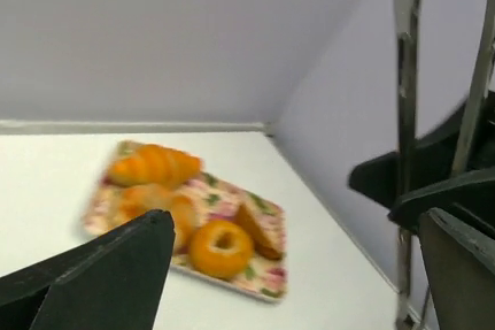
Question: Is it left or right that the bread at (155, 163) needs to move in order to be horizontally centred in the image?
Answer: Right.

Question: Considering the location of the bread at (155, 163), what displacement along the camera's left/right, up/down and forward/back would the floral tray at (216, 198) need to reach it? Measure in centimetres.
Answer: Left: 6.5 cm, up: 5.6 cm and back: 10.2 cm.

